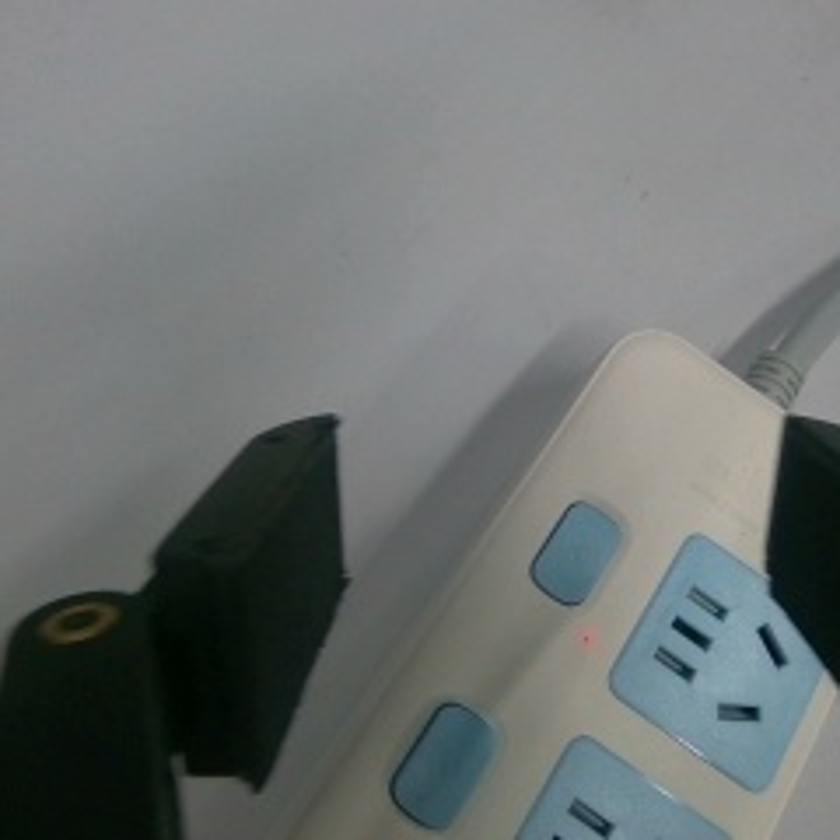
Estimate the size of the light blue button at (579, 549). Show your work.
True span ≈ 1.8 cm
Endpoints: (549, 595), (603, 514)
Span in pixels = sqrt((603 - 549)^2 + (595 - 514)^2) = 97 px
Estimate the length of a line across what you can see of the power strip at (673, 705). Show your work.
True span ≈ 7.0 cm
Endpoints: (460, 570), (794, 782)
Span in pixels = sqrt((794 - 460)^2 + (782 - 570)^2) = 396 px
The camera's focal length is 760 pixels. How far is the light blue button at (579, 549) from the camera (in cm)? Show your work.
Distance = focal length * true span / span in pixels = 760 * 1.8 / 97 = 14.1 cm
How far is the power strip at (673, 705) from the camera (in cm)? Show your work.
Distance = focal length * true span / span in pixels = 760 * 7.0 / 396 = 13.4 cm
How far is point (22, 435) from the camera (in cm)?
15.5
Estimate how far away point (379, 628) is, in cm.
15.7
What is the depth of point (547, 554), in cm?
13.8
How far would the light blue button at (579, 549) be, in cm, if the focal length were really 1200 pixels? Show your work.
Distance = focal length * true span / span in pixels = 1200 * 1.8 / 97 = 22.3 cm
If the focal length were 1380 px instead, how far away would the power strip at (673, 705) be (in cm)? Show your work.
Distance = focal length * true span / span in pixels = 1380 * 7.0 / 396 = 24.4 cm
